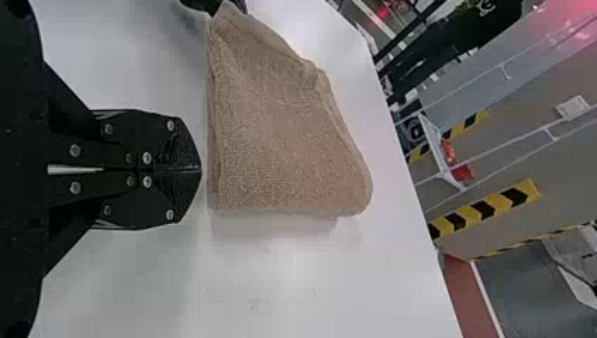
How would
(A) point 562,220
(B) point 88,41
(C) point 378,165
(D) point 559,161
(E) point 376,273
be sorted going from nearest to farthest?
(B) point 88,41, (E) point 376,273, (C) point 378,165, (D) point 559,161, (A) point 562,220

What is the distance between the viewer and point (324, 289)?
0.892 ft

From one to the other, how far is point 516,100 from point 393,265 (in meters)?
2.182

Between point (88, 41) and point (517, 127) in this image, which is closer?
point (88, 41)

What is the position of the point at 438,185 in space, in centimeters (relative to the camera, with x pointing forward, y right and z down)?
(216.9, 96.4, 12.4)

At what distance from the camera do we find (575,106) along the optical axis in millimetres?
1724

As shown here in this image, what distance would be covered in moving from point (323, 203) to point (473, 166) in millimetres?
2086

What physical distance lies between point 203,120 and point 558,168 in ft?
6.787

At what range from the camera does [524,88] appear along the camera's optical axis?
2001 millimetres

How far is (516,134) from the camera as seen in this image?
1939mm

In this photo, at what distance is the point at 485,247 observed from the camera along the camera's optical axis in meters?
2.344

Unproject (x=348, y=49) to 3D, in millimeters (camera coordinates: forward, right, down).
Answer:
(669, 99, -258)

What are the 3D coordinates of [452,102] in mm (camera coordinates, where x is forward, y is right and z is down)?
(2400, 1180, -518)

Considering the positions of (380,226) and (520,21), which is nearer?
(380,226)

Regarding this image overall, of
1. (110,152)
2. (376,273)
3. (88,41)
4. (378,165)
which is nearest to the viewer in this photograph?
(110,152)

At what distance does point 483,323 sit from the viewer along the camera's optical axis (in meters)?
2.292

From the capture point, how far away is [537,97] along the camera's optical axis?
1.913 m

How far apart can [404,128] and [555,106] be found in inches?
42.08

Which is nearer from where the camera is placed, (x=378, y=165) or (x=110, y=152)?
(x=110, y=152)

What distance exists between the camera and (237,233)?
0.242 meters

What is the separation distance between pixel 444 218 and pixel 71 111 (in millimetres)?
2265

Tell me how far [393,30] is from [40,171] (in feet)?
22.215

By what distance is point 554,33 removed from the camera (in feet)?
6.485
